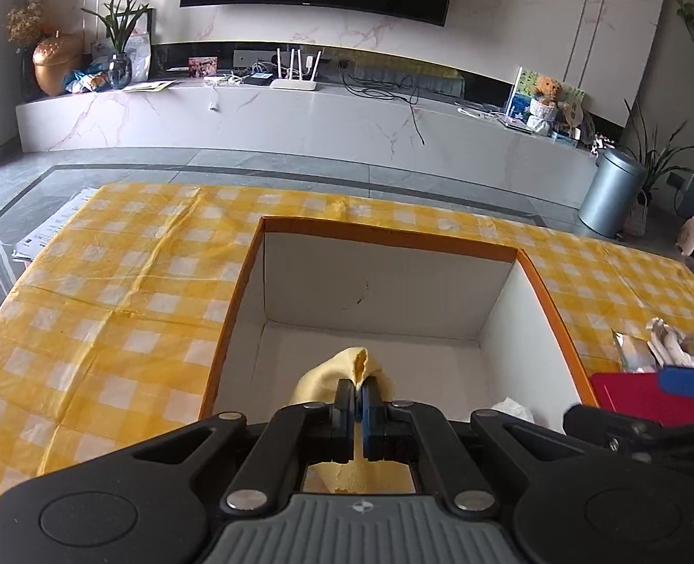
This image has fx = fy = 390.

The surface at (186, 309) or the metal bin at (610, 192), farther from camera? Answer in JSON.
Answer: {"estimate": "metal bin at (610, 192)"}
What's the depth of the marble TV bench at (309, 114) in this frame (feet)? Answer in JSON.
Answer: {"estimate_ft": 5}
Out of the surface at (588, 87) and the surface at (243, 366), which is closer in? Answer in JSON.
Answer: {"estimate": "surface at (243, 366)"}
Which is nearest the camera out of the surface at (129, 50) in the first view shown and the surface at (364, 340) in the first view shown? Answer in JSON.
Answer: {"estimate": "surface at (364, 340) in the first view shown"}
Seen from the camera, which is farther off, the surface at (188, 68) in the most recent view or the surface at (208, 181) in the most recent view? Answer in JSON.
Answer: {"estimate": "surface at (188, 68) in the most recent view"}
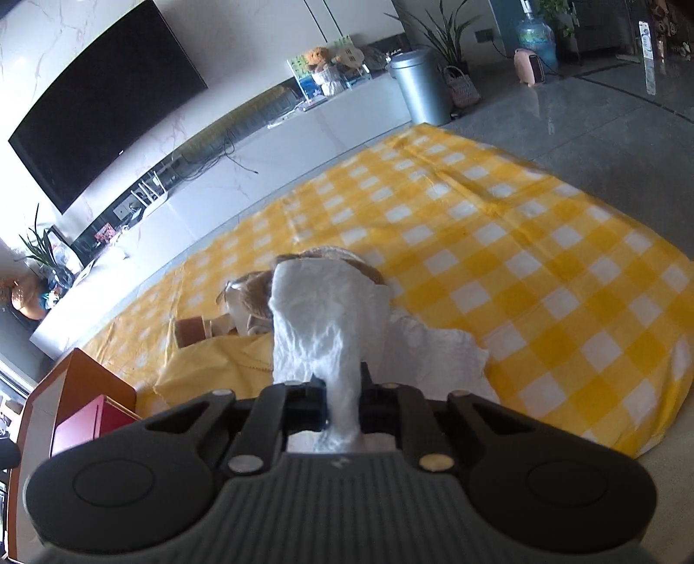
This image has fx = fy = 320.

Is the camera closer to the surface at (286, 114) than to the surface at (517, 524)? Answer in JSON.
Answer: {"estimate": false}
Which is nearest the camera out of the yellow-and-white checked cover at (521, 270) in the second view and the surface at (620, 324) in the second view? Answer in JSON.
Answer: {"estimate": "surface at (620, 324) in the second view"}
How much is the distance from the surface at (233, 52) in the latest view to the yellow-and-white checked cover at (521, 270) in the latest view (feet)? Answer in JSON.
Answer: {"estimate_ft": 6}
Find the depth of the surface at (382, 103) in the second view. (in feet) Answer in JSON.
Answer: {"estimate_ft": 5}
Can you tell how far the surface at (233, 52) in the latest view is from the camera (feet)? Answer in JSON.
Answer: {"estimate_ft": 4}
